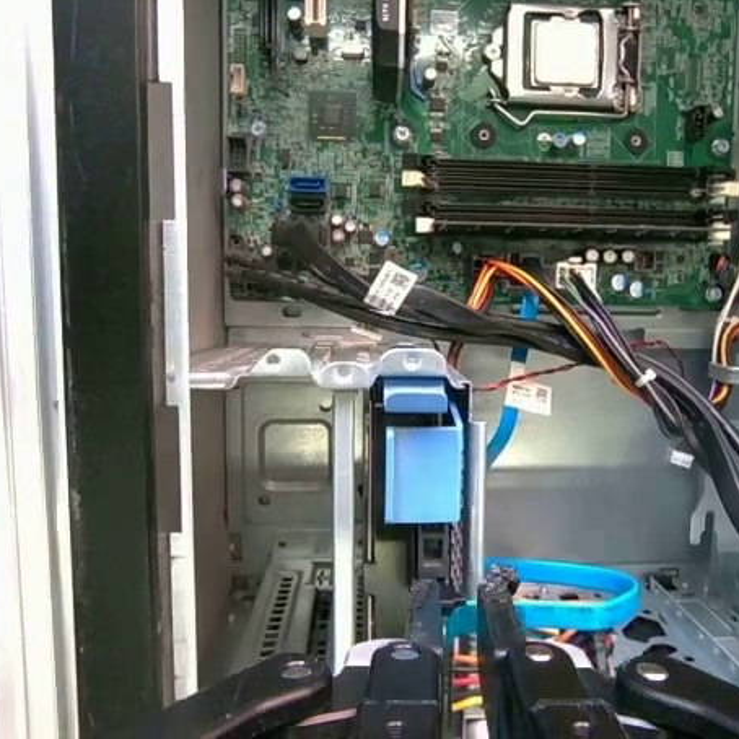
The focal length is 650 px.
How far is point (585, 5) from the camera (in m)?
0.302
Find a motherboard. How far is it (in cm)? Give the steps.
Position in the image: (448, 113)
Endpoints: (227, 132), (731, 132)
Size in the image = 731 − 227 = 504 px
Physical size ≈ 24.3 cm
Depth = focal length × physical size / size in the image = 650 × 24.3 / 504 = 31.3 cm
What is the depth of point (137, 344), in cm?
14.8
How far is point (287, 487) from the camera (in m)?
0.326
